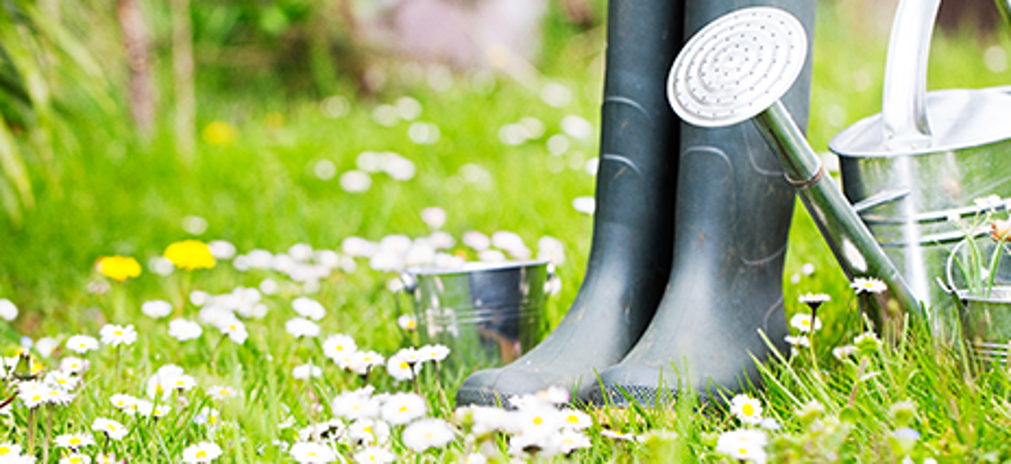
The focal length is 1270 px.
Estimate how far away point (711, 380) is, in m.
1.441
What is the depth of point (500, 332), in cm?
173.8
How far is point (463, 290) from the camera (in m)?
1.707
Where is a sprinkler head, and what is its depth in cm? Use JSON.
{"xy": [737, 66], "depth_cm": 125.1}
